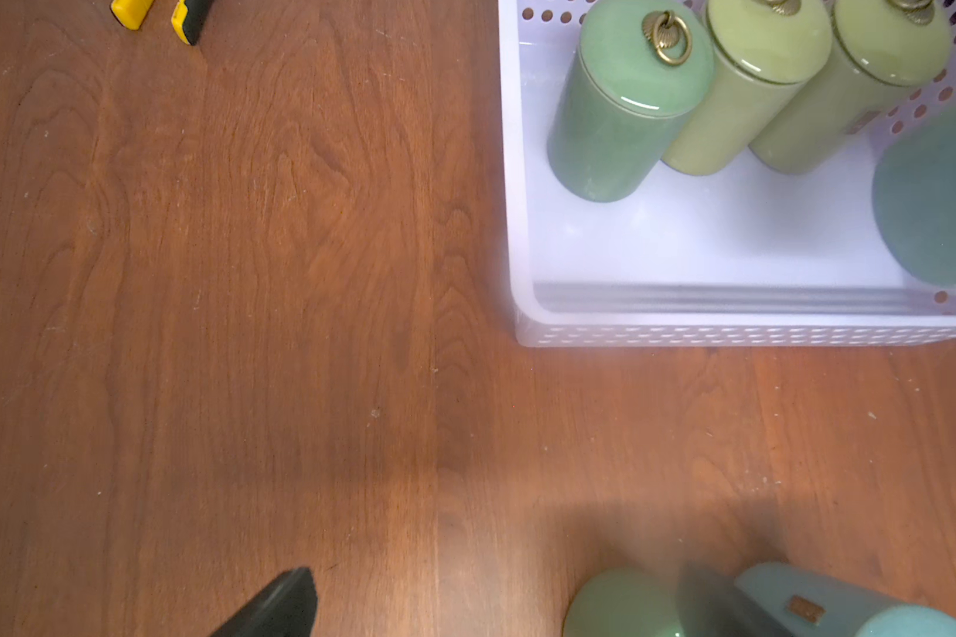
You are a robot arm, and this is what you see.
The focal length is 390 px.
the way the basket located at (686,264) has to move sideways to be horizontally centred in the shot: left.
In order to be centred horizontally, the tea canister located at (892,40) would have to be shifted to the left.
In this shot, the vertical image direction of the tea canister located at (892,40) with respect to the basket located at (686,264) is up.
